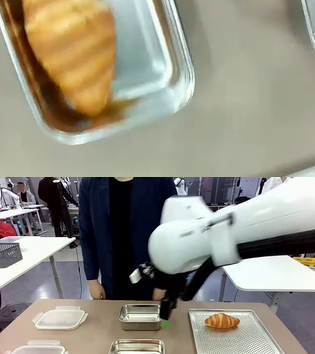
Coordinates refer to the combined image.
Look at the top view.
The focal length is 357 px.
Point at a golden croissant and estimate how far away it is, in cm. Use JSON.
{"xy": [69, 36], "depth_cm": 26.0}
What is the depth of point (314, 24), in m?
0.309
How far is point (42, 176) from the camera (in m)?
0.346
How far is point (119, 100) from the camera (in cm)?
31.7
